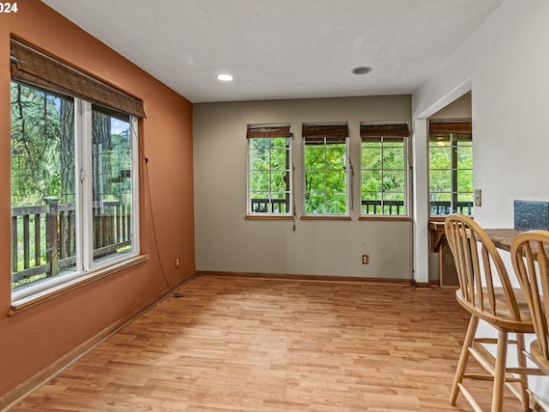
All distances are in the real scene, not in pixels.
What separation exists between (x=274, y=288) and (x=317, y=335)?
1264 mm

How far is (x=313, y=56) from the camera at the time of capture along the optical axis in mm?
2620

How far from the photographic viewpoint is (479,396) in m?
1.64

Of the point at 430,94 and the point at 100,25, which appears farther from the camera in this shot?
the point at 430,94

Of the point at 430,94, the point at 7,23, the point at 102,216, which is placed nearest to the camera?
the point at 7,23

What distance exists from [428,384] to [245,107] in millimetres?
3561

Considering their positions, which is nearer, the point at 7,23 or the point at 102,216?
the point at 7,23

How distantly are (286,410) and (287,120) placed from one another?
3.25 metres

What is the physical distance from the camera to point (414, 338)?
91.1 inches

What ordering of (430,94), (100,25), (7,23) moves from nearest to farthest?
(7,23), (100,25), (430,94)

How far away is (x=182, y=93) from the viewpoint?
12.0 ft

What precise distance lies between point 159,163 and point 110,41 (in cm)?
122

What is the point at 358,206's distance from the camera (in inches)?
150

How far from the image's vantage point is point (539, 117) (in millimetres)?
1510

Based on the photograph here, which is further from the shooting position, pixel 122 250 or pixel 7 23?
pixel 122 250

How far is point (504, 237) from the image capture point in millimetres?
1357

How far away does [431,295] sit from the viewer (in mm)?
3292

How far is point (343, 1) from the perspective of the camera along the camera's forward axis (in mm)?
1857

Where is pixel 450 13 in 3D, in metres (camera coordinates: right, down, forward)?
(1.21, -1.32, 1.95)

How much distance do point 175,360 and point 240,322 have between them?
27.7 inches

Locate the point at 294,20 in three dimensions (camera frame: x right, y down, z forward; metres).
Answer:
(0.15, -1.33, 2.08)

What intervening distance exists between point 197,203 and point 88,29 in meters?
2.35

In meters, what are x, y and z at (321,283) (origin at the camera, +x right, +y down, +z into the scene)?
(0.62, 1.01, 3.79)
